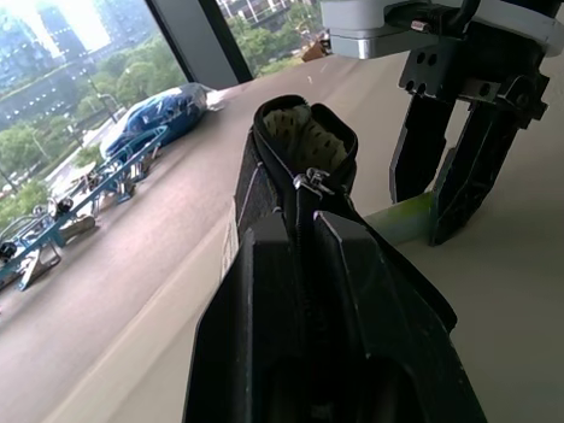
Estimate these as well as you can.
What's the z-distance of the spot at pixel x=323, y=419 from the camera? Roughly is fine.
72 mm from the camera.
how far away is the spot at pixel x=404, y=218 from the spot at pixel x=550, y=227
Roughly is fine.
65 mm
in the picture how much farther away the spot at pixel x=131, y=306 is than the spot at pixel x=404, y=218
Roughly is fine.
Looks like 62 mm.
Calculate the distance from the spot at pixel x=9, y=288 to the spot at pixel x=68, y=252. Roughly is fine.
62 mm or so.
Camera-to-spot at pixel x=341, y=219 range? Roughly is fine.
The depth is 90 mm.
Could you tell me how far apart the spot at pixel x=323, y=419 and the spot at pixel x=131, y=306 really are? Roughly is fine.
It comes to 263 mm.
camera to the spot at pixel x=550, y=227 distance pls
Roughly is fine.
Maybe 219 mm.
